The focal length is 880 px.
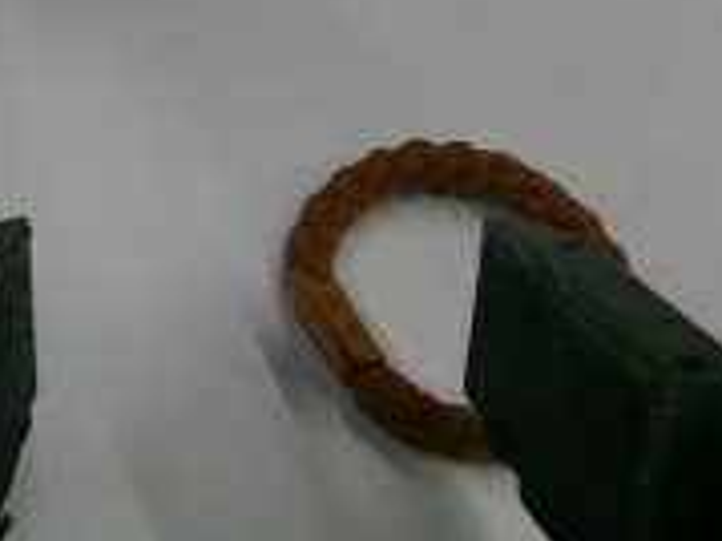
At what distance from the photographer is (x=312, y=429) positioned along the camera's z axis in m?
0.128

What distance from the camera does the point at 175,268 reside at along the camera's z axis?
137 mm

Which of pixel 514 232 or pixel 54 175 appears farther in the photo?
pixel 54 175

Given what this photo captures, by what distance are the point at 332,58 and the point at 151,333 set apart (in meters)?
0.065

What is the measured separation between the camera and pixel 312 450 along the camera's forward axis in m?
0.127

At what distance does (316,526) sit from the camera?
4.78 inches

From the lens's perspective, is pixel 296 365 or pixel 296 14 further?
pixel 296 14

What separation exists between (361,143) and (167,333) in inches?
1.94

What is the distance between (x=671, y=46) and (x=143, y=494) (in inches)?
5.05

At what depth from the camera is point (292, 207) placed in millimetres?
146

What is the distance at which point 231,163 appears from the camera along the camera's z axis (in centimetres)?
14.9

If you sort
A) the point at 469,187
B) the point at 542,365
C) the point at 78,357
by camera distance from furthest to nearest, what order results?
the point at 469,187, the point at 78,357, the point at 542,365

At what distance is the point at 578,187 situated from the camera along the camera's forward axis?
158 millimetres

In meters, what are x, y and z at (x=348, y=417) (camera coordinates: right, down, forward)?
(-0.002, 0.021, 0.130)

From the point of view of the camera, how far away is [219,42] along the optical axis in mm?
163

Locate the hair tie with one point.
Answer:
(417, 308)

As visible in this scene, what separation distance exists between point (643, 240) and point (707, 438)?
0.084 metres

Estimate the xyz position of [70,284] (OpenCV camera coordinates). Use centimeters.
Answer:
(-4.6, 0.2, 13.3)
